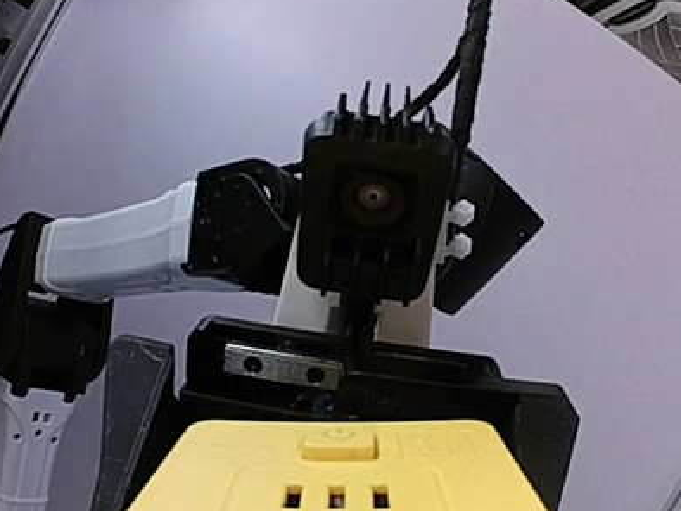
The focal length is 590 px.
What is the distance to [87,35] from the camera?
1.902ft

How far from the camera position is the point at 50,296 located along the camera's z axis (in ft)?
1.366

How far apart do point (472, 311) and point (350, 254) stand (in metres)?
0.533

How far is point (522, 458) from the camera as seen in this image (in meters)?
0.146

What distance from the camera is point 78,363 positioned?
1.433ft

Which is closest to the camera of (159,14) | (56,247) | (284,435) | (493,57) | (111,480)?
(284,435)

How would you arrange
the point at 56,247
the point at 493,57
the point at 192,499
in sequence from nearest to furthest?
the point at 192,499, the point at 56,247, the point at 493,57

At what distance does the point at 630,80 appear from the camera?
66.3 cm

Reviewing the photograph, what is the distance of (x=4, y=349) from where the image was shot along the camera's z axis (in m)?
0.393

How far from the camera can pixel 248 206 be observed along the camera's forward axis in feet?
0.925

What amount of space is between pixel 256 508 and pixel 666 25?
301.7cm

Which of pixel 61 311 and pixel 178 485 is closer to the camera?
pixel 178 485

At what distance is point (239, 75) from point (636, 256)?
1.724 feet

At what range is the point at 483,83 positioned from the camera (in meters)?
0.641

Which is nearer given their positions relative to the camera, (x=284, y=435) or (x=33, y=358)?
(x=284, y=435)

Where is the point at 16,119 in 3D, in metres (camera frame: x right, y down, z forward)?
(-0.360, -0.149, 0.577)

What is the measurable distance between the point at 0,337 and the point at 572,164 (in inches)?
24.47

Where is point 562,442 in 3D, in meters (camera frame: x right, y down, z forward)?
(0.061, 0.052, 0.150)

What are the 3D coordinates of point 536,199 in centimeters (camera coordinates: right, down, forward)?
(22.8, -6.4, 65.9)

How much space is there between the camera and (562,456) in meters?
0.147

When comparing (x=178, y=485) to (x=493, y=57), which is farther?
(x=493, y=57)

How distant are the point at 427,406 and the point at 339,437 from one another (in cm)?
8.2
